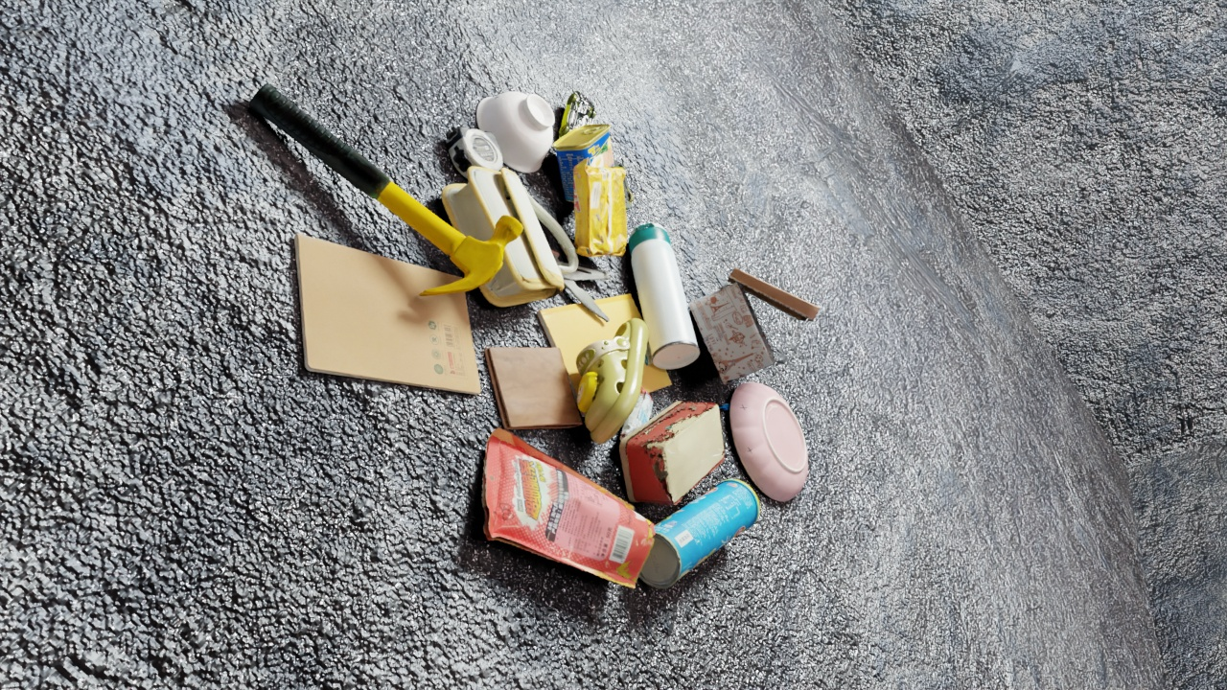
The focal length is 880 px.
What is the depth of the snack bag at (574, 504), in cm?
94.9
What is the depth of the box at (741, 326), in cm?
128.7
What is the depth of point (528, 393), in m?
1.014
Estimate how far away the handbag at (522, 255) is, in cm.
107.2
